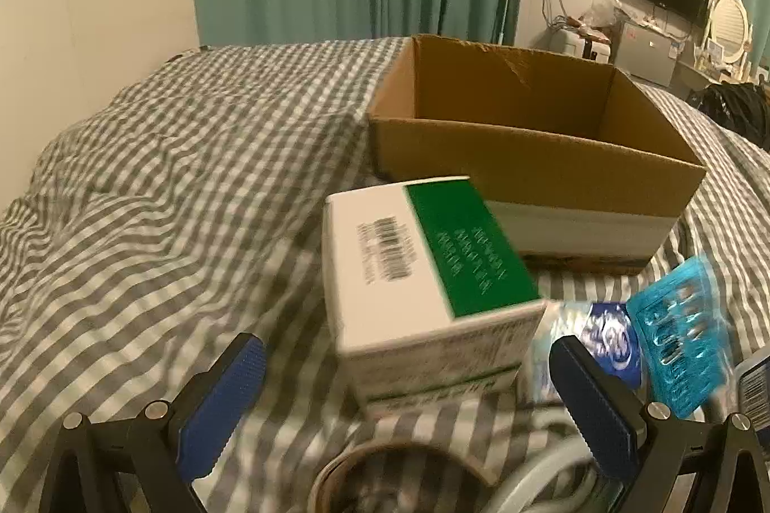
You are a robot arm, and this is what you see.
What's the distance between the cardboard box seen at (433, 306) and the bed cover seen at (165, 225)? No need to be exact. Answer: 270 mm
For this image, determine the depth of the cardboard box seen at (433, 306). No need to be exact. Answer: 119 mm
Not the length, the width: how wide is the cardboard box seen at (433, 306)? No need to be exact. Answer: 77 mm
